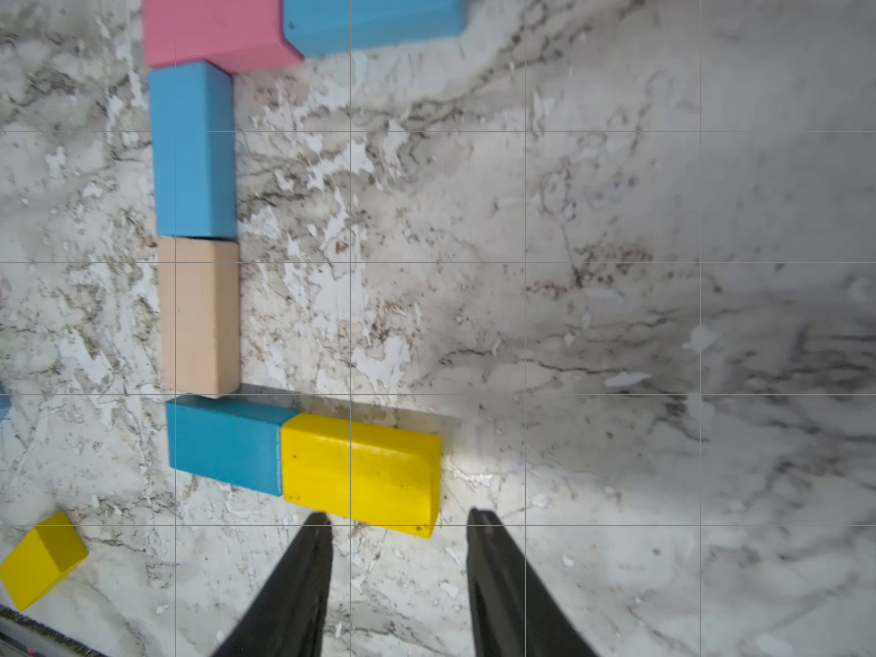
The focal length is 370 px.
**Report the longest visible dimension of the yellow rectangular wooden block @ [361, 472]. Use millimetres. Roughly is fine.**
61mm

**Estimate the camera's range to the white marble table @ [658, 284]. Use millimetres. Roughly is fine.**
108mm

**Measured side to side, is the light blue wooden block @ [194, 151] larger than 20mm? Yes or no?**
Yes

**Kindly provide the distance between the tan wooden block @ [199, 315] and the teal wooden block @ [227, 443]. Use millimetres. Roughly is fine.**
50mm

